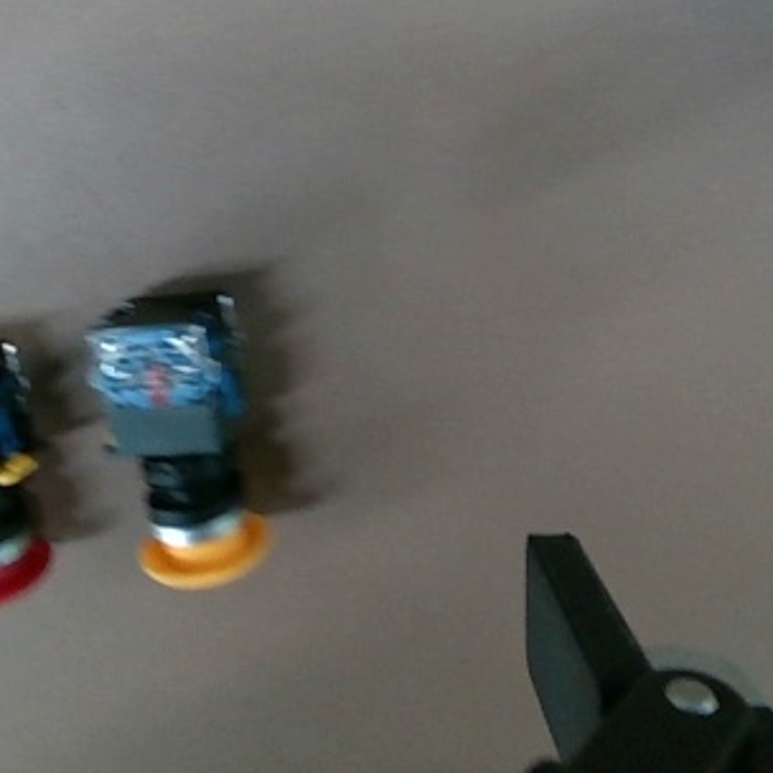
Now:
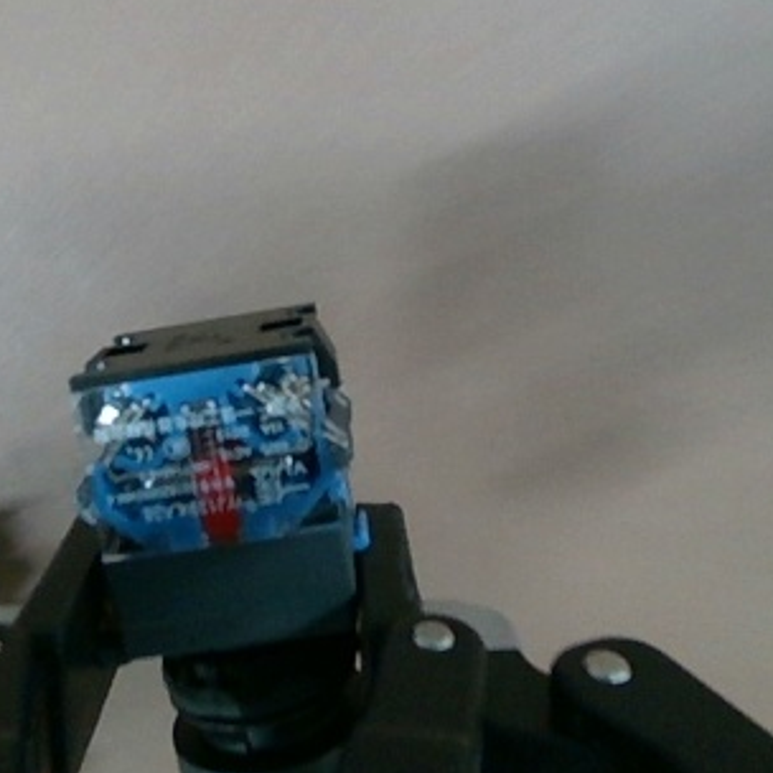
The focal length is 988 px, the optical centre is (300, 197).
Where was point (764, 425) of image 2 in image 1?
[660, 241]
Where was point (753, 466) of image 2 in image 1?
[651, 275]
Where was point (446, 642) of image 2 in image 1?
on the gripper
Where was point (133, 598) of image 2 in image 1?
moved
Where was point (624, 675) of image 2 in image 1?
on the gripper
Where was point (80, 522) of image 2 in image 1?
on the gripper
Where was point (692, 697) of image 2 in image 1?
on the gripper
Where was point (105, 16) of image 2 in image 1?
out of view
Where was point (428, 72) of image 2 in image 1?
out of view
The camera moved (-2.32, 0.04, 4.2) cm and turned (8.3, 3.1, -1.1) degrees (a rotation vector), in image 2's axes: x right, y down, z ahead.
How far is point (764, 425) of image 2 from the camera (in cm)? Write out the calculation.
Match in image 1: (660, 241)
Lens distortion: small
Corrected for the turn = (660, 241) rotated by (-8.3, -3.1, 1.1) degrees = (604, 391)
Disparity in x = 604 - 764 = -160 px
Pixels from centre = 604 - 300 = 304 px
Depth = (focal length × move right - pixels from centre × move ahead) / disparity = (988 × (-2.32) - 304 × 4.2) / (-160) = (-2292.16 - 1276.8) / (-160) = -3568.96 / (-160) = 22.3 cm
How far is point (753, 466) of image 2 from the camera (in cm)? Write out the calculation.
Match in image 1: (651, 275)
Lens distortion: small
Corrected for the turn = (651, 275) rotated by (-8.3, -3.1, 1.1) degrees = (596, 425)
Disparity in x = 596 - 753 = -157 px
Pixels from centre = 596 - 300 = 296 px
Depth = (focal length × move right - pixels from centre × move ahead) / disparity = (988 × (-2.32) - 296 × 4.2) / (-157) = (-2292.16 - 1243.2) / (-157) = -3535.36 / (-157) = 22.5 cm
